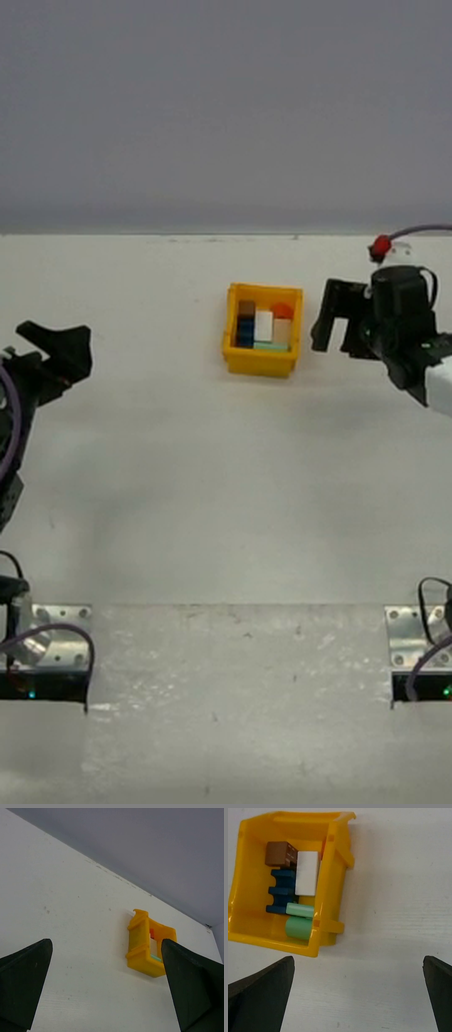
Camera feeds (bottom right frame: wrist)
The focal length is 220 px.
From where this photo was taken, how far away is the notched dark blue block at (282,892)? Tell me briefly. Answer: It's about 28.4 cm away.
will need to grip the brown block at (279,853), how wide is it
Tell me briefly. Answer: Best guess: 3.9 cm.
How far are the brown block at (279,853) and the wood blocks at (307,872) from each other? Tell me briefly. Answer: They're about 4.1 cm apart.
